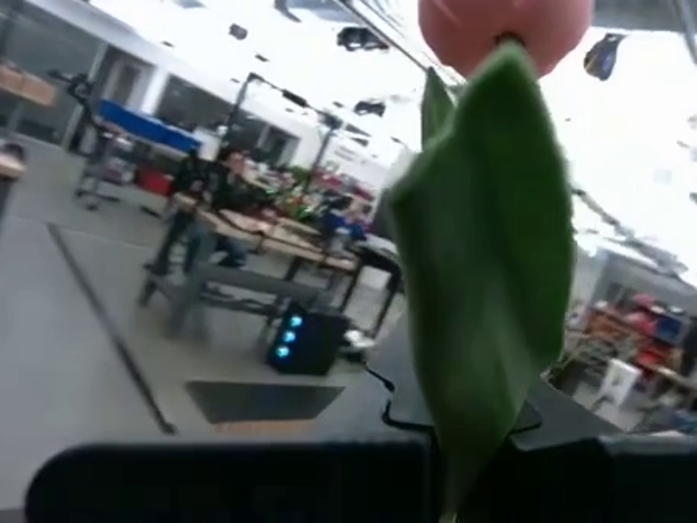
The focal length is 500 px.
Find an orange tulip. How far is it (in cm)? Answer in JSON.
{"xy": [486, 2], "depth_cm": 10.1}
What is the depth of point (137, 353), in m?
2.814
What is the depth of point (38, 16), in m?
4.742
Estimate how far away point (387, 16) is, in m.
3.013
